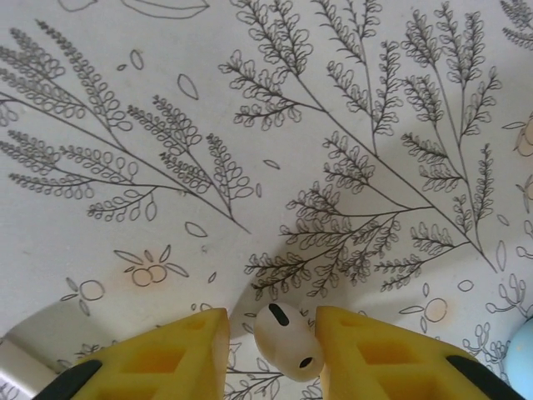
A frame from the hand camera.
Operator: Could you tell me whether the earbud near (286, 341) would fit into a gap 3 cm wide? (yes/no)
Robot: Yes
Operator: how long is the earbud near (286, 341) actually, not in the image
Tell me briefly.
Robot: I'd put the earbud near (286, 341) at 2.2 cm.
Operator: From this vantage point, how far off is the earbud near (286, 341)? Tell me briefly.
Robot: Roughly 8.5 cm.
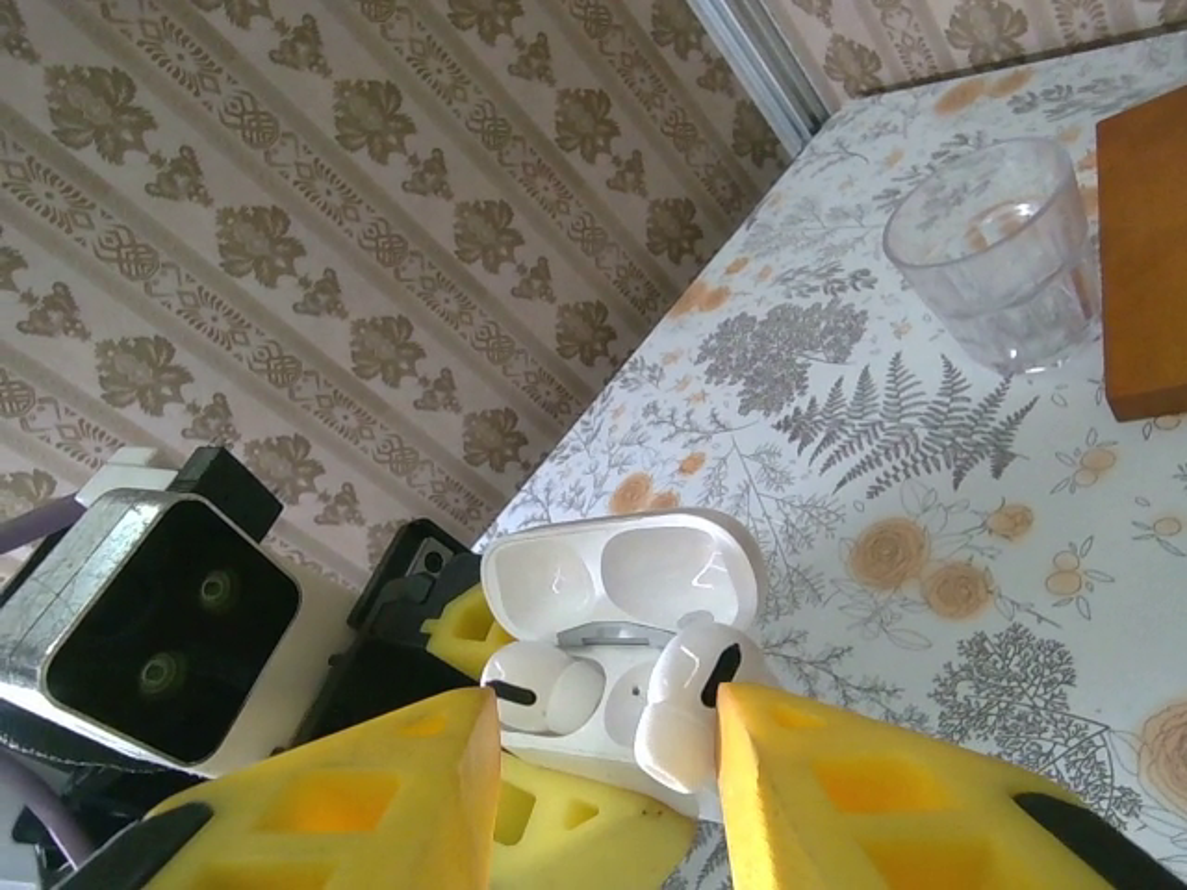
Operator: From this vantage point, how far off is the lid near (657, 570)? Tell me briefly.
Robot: Roughly 12.0 cm.
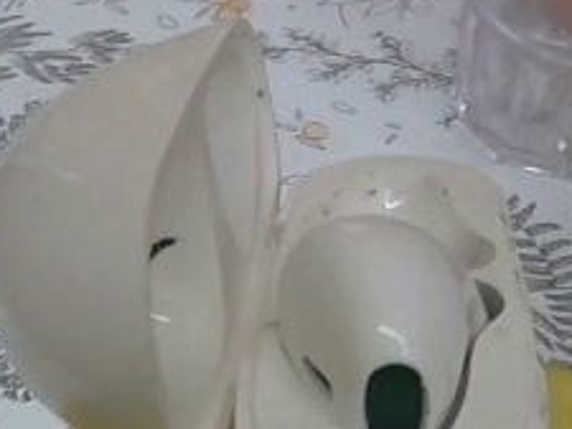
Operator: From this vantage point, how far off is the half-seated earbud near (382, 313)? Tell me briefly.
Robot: Roughly 6.6 cm.
